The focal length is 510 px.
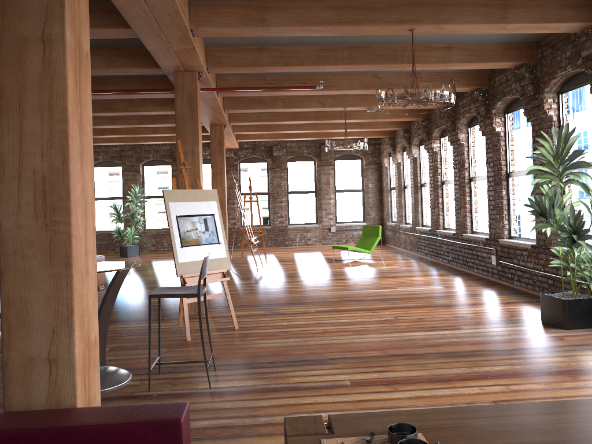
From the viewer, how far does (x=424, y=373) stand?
401cm

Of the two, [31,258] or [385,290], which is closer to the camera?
[31,258]

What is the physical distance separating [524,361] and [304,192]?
39.2 ft

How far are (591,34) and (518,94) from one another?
6.27 ft

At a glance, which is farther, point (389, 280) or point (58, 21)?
point (389, 280)

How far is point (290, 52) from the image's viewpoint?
656cm

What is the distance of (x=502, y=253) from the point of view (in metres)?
8.03

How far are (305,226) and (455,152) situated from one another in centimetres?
680

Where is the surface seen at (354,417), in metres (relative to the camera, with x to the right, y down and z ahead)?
(0.22, 0.83, 1.94)

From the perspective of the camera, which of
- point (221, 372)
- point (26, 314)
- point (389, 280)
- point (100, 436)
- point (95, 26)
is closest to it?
point (100, 436)

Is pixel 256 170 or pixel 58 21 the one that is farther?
pixel 256 170

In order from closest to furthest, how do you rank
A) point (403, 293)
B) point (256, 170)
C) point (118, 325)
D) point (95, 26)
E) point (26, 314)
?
point (26, 314), point (95, 26), point (118, 325), point (403, 293), point (256, 170)

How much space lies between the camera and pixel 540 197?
5445 millimetres

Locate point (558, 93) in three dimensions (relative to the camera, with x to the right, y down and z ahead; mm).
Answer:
(3408, -1357, 6658)

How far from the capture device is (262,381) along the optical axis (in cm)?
397

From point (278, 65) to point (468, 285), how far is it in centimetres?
443

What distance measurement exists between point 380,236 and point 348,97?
12.1ft

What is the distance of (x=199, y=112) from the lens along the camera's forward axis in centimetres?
655

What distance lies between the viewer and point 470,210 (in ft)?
31.4

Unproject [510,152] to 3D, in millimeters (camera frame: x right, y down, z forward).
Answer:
(3373, -724, 8066)

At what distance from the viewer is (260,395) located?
12.1 feet

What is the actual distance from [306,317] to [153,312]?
82.1 inches

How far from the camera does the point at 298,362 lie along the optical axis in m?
4.40
